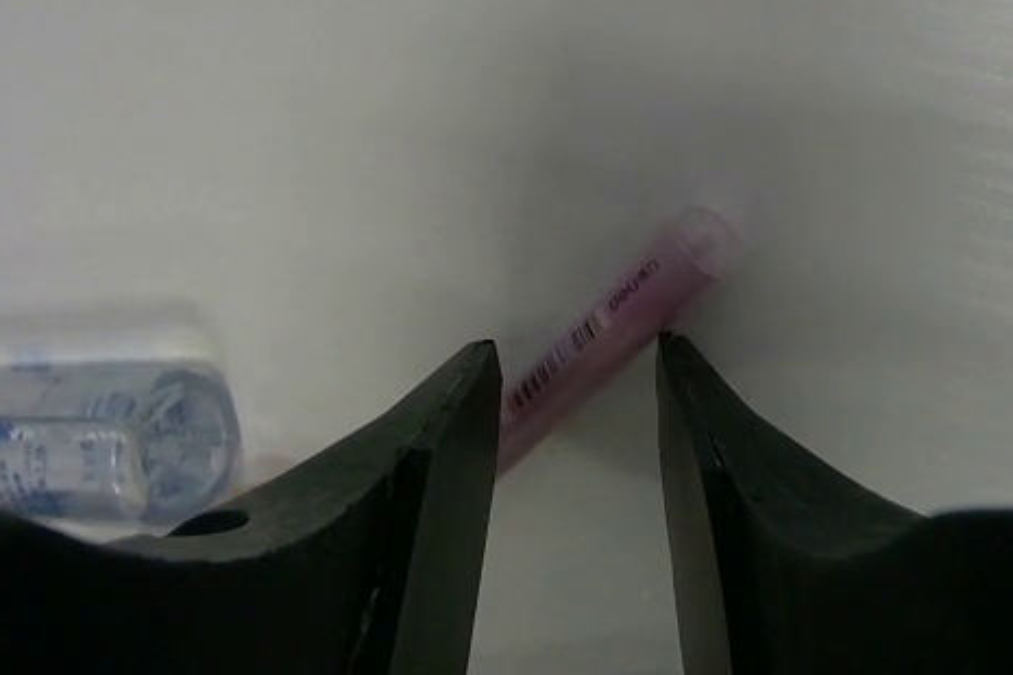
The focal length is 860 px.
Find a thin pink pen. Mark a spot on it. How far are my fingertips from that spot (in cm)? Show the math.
Where the fingertips would meet: pixel (577, 357), depth ≈ 14.9 cm
Thin pink pen: pixel (613, 321), depth ≈ 15.0 cm
Forward = object depth − fingertip depth = 15.0 − 14.9 = 0.1 cm
Right of the fingertips ≈ 0.6 cm
Down from the fingertips ≈ -0.6 cm
Straight-line distance = √(forward² + right² + down²) = √(0.1² + 0.6² + (-0.6)²) = 0.9 cm
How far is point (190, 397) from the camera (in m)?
0.18
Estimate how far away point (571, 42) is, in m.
0.15
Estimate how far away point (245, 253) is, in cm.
17.7
